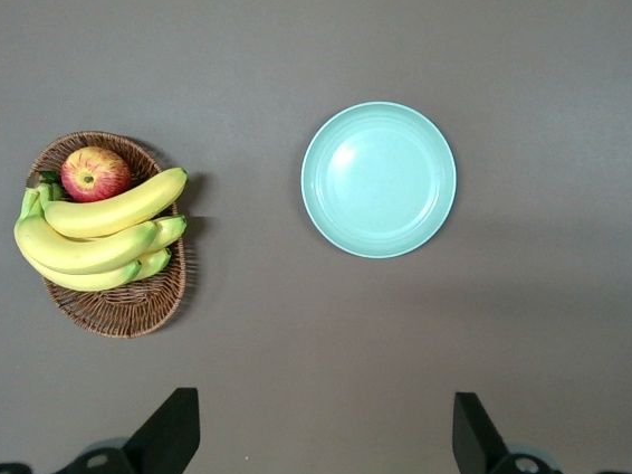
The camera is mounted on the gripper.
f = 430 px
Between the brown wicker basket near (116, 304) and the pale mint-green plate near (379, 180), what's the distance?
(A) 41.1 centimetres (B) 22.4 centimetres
(A)

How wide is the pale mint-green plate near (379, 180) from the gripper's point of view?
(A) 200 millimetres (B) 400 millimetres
(A)

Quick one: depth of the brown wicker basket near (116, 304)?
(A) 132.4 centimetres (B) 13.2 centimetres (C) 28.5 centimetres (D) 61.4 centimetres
(D)

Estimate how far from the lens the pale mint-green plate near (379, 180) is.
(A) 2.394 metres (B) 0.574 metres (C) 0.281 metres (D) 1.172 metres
(B)

